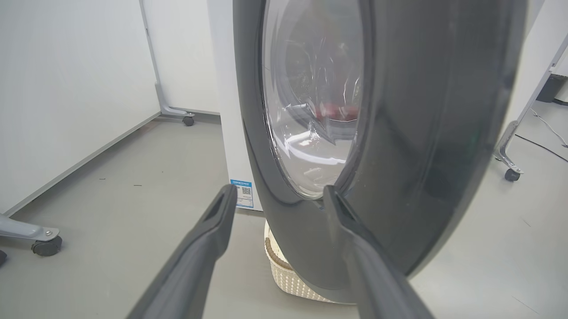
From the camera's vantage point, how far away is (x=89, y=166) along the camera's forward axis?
841mm

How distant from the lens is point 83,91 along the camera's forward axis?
0.730 m

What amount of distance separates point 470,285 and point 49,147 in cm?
126.1

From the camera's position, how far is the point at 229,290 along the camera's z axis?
19.07 inches

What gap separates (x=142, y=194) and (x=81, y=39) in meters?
0.568

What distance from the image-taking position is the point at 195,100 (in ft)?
3.781

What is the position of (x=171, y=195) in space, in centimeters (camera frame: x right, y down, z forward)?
(-38.4, 7.9, 73.5)

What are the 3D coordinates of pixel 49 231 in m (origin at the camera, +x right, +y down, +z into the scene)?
(-0.588, 0.148, 0.511)

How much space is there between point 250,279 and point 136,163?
70.1 centimetres

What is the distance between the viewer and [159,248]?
0.564 metres

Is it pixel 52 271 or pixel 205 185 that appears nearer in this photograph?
pixel 52 271

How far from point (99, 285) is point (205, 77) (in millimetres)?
941

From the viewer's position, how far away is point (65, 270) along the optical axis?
48.9 cm

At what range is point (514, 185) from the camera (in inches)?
35.38

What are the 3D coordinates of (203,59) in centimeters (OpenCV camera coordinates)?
(-38.4, -53.9, 101.5)

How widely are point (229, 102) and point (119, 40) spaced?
0.762 meters

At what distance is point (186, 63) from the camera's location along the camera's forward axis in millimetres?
1041

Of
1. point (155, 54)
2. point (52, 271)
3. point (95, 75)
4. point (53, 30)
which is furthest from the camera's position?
point (155, 54)

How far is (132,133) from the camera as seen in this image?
1.085 meters

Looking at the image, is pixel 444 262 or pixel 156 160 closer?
pixel 444 262

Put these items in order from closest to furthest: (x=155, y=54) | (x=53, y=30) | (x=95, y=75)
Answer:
(x=53, y=30), (x=95, y=75), (x=155, y=54)

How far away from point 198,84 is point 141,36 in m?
0.310

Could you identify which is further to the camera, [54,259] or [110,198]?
[110,198]
